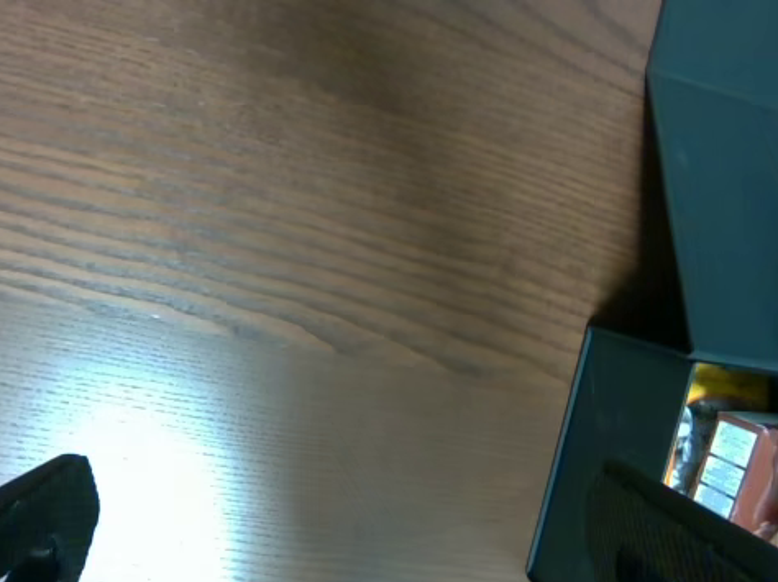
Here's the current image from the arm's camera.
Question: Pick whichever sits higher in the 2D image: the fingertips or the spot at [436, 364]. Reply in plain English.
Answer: The spot at [436, 364] is higher in the 2D image.

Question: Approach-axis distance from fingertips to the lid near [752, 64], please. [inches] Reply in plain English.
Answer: Around 12.1 inches forward.

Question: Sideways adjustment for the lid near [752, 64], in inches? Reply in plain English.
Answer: Something like 10.7 inches to the right.

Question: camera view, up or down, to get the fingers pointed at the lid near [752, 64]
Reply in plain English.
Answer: Move up in the image.

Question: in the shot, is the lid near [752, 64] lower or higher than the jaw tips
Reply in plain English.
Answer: The lid near [752, 64] is higher in the shot.

